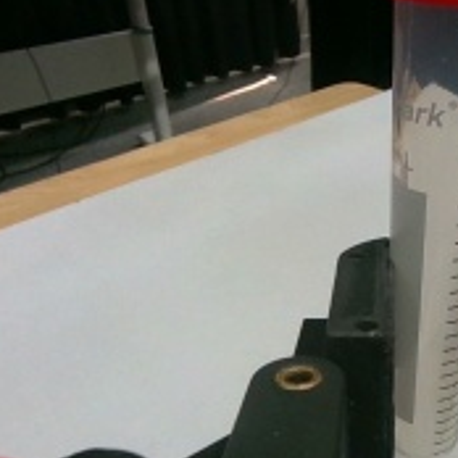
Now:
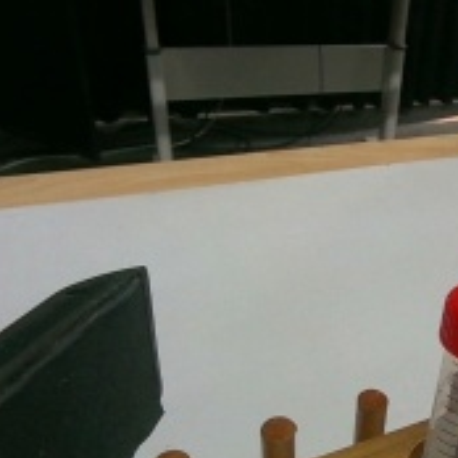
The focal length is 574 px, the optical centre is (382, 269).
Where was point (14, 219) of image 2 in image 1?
out of view
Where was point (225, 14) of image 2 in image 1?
out of view
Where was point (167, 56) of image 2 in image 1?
out of view
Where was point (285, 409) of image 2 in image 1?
out of view
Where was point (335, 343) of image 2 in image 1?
out of view
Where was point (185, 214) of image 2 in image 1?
out of view
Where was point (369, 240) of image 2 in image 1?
[42, 313]
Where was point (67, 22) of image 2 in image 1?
out of view
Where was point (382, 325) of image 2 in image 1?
[47, 427]
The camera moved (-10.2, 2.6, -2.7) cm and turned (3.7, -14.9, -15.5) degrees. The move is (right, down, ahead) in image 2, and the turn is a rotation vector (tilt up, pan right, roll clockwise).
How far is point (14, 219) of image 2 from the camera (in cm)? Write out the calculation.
In image 1: out of view, so can't triangulate
Estimated depth ≈ 37.6 cm
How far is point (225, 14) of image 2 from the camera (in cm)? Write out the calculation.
In image 1: out of view, so can't triangulate
Estimated depth ≈ 184.9 cm
